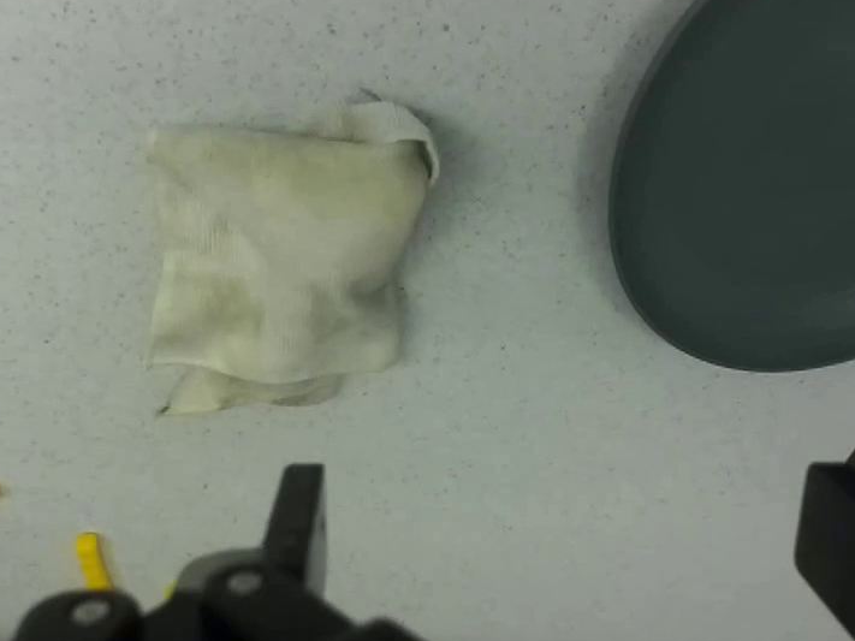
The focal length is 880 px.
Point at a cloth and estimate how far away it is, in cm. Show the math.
Position in the image: (285, 207)
Endpoints: (162, 256), (399, 256)
Apparent size = 399 - 162 = 237 px
Physical size ~ 11.7 cm
Distance from the camera = focal length * physical size / apparent size = 880 * 11.7 / 237 = 43.4 cm
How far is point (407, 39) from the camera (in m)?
0.380
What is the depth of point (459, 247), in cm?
44.7
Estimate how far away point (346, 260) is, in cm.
41.2
